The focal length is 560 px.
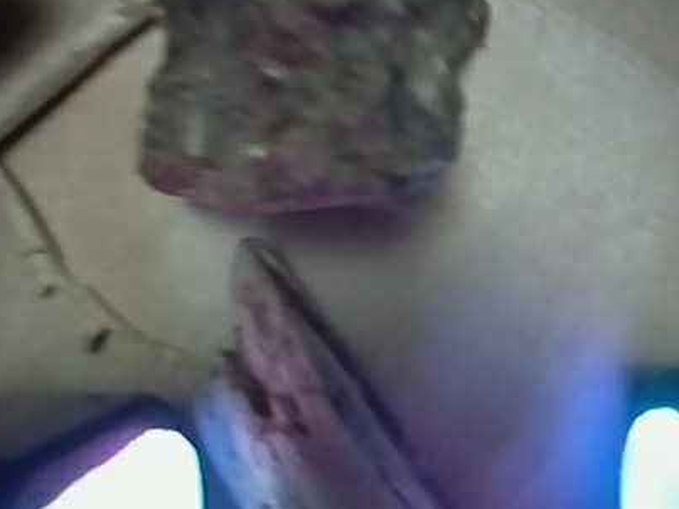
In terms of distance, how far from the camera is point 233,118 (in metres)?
0.048

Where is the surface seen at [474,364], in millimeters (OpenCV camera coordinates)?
(16, 13, 66)

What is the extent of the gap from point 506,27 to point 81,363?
0.221 ft

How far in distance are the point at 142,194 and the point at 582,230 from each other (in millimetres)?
54

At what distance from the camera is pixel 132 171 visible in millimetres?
72

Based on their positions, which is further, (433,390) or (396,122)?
(433,390)

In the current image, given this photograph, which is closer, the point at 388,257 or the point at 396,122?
the point at 396,122

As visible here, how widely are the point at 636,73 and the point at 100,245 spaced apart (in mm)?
70

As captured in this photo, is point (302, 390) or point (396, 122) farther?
point (302, 390)

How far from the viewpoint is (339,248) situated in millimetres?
68

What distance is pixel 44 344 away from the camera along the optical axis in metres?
0.072

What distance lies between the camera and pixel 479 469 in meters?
0.065

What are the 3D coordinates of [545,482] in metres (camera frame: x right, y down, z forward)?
(0.024, 0.027, 0.064)

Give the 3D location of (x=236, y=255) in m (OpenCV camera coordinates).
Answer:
(-0.013, 0.000, 0.069)

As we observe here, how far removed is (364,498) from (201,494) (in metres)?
0.022

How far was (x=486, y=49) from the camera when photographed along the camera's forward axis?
2.59 inches

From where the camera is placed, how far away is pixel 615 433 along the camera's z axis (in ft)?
0.208

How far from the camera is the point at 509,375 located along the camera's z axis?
0.065 metres

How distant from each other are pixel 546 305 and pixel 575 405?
12mm

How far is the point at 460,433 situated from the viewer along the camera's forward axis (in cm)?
6.6
